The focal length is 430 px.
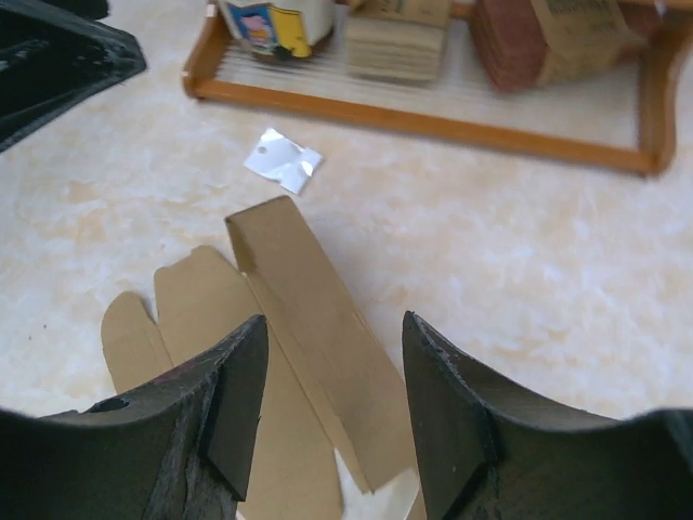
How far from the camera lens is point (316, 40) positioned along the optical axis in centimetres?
45.8

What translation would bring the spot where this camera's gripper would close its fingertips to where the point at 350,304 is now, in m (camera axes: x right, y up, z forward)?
(0.006, -0.008, 0.140)

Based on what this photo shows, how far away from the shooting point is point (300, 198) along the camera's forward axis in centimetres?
42.9

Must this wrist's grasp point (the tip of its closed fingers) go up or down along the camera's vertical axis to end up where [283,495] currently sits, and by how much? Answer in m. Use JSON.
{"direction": "down", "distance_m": 0.162}

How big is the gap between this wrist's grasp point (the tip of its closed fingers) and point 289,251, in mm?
163

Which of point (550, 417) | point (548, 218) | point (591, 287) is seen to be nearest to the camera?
point (550, 417)

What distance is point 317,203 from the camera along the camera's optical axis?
16.80 inches

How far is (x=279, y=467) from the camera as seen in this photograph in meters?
0.338

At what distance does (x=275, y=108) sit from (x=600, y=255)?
1.197ft

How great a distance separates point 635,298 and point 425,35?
1.028ft

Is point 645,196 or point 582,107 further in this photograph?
point 582,107

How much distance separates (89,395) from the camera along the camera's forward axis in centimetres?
36.8

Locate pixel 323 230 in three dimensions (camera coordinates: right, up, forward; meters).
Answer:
(-0.023, 0.032, 0.415)

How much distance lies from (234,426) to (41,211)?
45.9 cm

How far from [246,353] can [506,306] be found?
31.7 cm

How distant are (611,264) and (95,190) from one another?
1.703ft

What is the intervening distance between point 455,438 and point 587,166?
1.417ft

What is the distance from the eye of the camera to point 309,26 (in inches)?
17.18

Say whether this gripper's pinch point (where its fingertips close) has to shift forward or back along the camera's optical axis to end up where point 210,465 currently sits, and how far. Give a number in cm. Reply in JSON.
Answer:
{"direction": "back", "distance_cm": 6.9}

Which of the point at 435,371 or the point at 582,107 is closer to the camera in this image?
the point at 435,371

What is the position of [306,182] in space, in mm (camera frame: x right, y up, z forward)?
(-40, 83, 436)

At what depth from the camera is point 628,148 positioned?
43.0cm

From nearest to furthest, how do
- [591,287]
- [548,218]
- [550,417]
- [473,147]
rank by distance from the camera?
[550,417], [591,287], [548,218], [473,147]

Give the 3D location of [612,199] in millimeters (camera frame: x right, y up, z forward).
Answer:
(261, 62, 412)

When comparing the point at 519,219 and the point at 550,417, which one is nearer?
the point at 550,417

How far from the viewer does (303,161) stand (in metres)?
0.437

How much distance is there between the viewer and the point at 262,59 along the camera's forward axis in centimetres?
46.8
